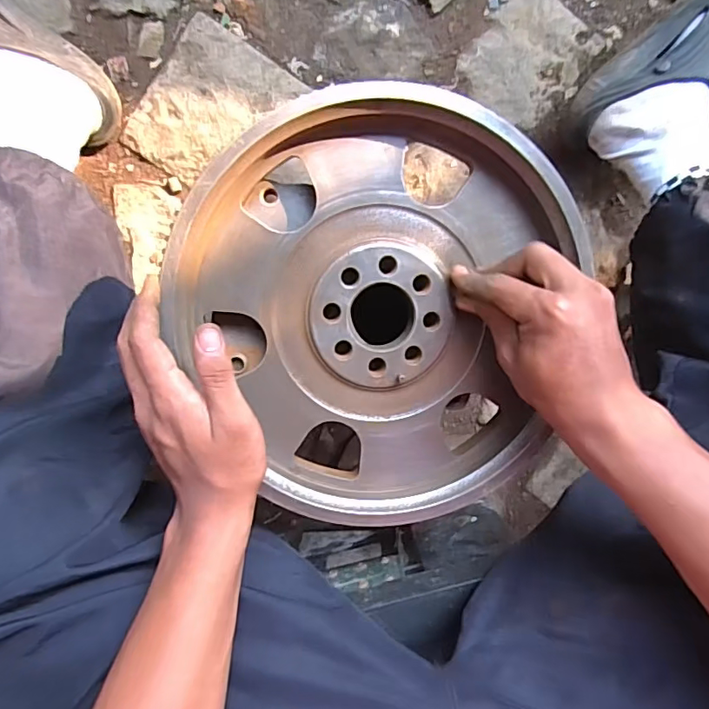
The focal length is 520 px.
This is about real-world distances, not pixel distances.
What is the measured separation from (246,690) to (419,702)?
11.8 centimetres

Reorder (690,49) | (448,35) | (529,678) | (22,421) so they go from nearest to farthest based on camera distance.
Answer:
1. (529,678)
2. (22,421)
3. (690,49)
4. (448,35)

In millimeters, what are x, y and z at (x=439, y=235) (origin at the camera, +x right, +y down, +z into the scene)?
(64, -89, 394)

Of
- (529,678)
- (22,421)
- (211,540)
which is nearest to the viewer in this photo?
(211,540)

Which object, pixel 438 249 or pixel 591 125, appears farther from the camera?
pixel 591 125

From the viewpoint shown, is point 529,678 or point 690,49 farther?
point 690,49

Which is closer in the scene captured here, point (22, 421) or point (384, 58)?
point (22, 421)

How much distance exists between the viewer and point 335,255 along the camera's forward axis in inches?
15.18

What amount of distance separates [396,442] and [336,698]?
0.593 feet

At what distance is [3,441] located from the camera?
387mm

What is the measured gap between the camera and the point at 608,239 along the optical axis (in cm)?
68.0

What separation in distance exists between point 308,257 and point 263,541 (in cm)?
22.9

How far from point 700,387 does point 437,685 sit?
0.323 metres

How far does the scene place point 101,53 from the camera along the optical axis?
0.615 metres

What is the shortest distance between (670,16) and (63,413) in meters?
0.726

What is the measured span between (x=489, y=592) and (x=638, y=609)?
10.7 cm

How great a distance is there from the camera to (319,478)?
418 millimetres

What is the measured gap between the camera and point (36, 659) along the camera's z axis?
12.73 inches

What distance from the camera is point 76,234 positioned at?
507 millimetres

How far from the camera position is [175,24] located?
2.013 feet

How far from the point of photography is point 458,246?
0.396 m

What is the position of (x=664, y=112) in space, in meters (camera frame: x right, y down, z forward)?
(0.340, -0.265, 0.572)

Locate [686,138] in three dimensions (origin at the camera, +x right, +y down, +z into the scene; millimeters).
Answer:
(357, -232, 561)
